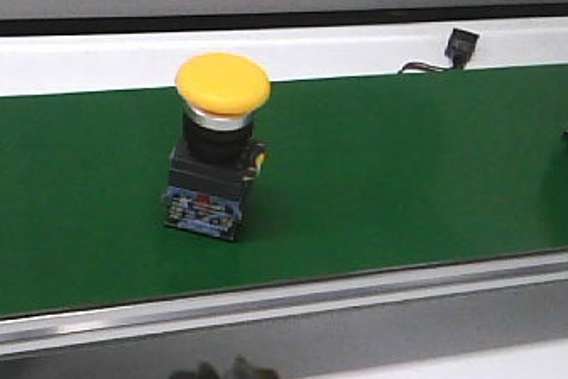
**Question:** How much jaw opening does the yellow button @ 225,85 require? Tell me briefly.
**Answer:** Maybe 1.4in.

